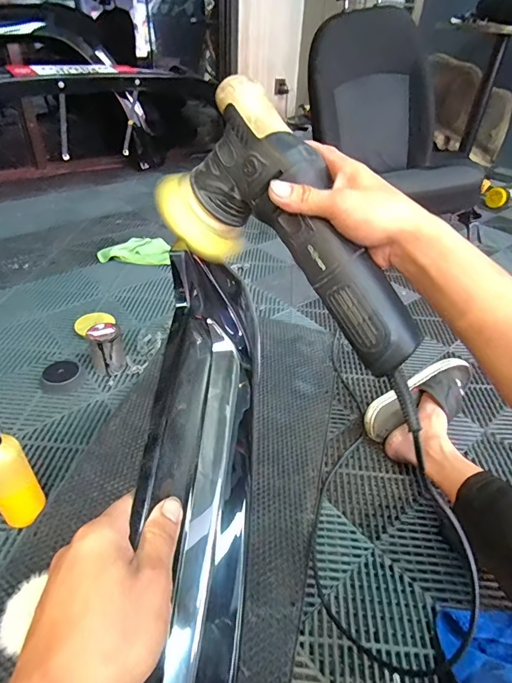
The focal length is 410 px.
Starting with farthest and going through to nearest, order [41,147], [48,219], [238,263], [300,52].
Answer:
[300,52]
[41,147]
[48,219]
[238,263]

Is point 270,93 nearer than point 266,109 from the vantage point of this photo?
No

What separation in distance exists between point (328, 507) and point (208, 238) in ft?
1.715

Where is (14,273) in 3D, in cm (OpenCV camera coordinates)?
(-76.0, -21.5, 129.9)

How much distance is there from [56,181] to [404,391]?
2.179 meters

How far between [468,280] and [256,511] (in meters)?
0.529

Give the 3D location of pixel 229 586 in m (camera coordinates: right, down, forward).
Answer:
(-0.020, 0.192, 0.323)

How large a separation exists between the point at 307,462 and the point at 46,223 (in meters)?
1.419

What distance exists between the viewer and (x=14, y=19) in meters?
1.743

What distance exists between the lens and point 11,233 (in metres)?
1.540

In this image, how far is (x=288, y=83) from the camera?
7.907 feet

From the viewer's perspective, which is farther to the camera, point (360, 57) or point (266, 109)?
point (360, 57)

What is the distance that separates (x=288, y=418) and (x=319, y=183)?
0.585 metres

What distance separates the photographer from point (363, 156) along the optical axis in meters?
1.662

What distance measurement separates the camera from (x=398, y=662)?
554 mm

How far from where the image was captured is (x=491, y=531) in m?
0.601

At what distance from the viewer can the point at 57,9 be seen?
181.3 centimetres

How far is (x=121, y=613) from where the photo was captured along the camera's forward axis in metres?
0.205

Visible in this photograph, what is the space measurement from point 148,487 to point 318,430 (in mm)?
611

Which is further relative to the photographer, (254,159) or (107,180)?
(107,180)

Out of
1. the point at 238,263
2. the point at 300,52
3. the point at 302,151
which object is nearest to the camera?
the point at 302,151

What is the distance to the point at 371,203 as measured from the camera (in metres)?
0.333

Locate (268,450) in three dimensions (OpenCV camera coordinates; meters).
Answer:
(0.024, 0.212, 0.803)
